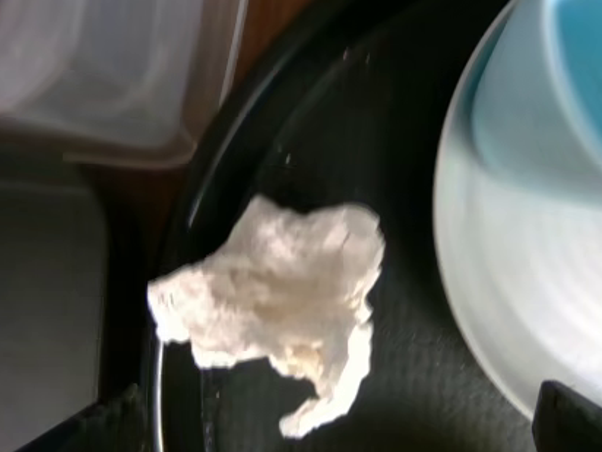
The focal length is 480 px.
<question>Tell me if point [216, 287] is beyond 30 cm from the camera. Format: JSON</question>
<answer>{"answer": false}</answer>
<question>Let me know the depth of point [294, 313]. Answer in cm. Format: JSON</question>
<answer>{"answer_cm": 13.3}</answer>
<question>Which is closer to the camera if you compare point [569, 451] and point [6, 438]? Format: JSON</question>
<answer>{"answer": "point [569, 451]"}</answer>
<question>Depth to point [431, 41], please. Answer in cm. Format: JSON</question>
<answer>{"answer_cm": 17.0}</answer>
